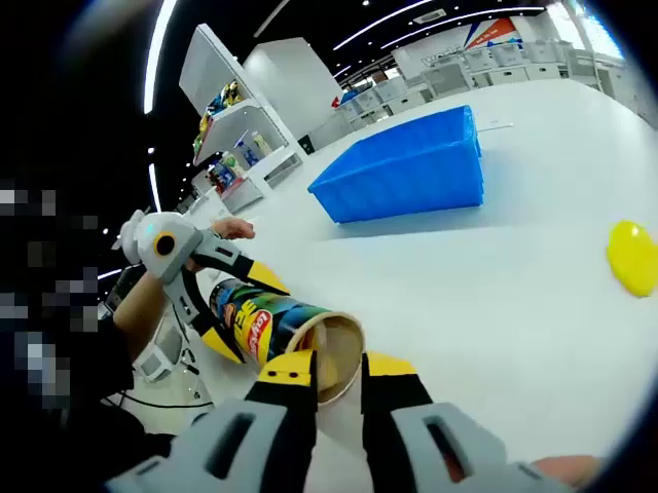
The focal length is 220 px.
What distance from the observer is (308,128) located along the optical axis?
2.633m

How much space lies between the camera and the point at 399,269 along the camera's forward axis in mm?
196

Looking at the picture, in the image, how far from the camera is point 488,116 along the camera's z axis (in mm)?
337

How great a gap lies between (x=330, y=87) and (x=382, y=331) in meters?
3.678

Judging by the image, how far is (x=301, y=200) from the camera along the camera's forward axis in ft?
1.851

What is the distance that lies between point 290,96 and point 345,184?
2.956 m

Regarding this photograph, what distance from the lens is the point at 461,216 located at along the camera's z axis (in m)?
0.195

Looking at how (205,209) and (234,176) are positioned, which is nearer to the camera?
(205,209)

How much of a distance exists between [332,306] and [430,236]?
119 millimetres

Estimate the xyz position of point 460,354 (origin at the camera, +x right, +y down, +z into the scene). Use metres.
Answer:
(0.075, 0.068, 0.109)

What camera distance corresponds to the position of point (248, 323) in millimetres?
144

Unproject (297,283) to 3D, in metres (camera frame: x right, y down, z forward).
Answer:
(-0.055, 0.047, 0.275)

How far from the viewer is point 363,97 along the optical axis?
7.090 feet

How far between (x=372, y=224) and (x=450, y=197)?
11.0 centimetres

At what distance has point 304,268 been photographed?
0.292 meters

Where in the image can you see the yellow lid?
[631, 256]

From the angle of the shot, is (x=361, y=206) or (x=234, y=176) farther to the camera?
(x=234, y=176)

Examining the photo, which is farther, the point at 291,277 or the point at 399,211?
the point at 291,277

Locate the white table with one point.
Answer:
(535, 339)
